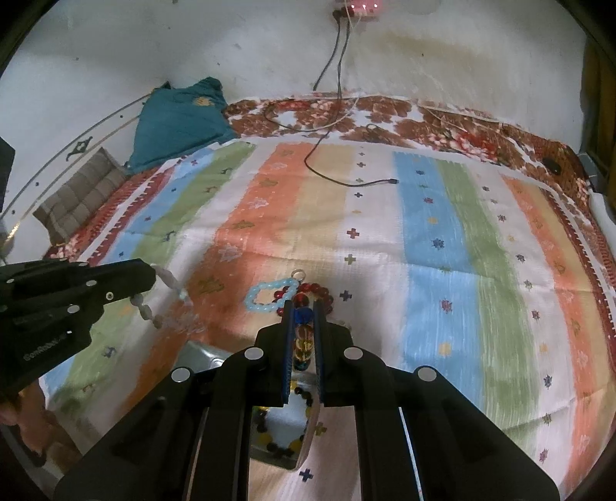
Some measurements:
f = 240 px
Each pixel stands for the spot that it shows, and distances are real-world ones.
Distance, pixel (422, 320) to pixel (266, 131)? 72.2 cm
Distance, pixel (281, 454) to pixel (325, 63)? 108.9 cm
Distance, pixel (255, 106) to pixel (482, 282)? 97.4 cm
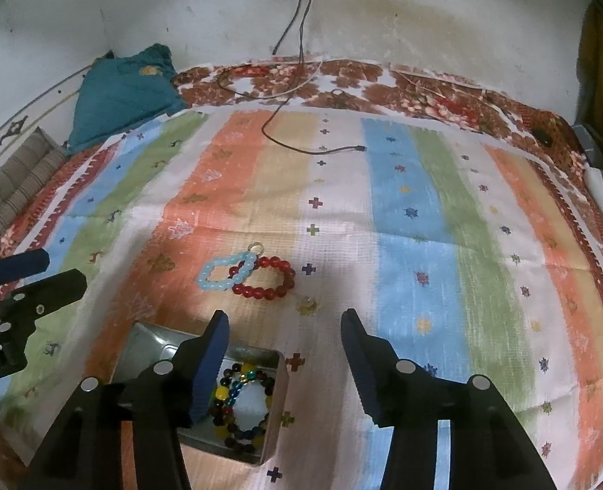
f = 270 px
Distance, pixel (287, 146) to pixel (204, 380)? 47.0 cm
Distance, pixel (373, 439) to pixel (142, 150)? 68.2 cm
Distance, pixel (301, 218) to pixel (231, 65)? 83.1 cm
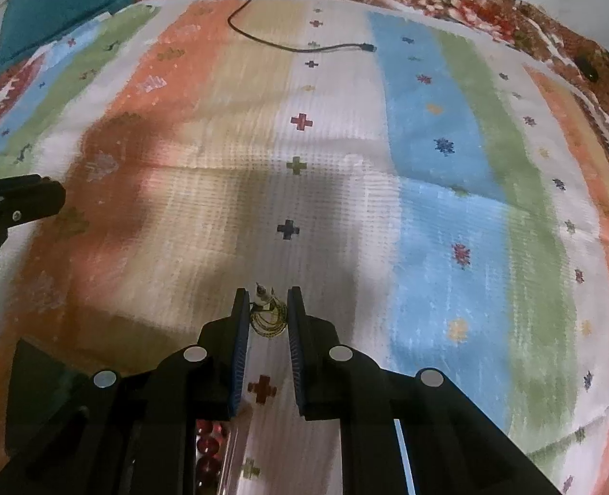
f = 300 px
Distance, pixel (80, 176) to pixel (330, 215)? 24.0 cm
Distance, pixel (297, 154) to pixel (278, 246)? 8.3 cm
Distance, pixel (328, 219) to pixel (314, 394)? 16.0 cm
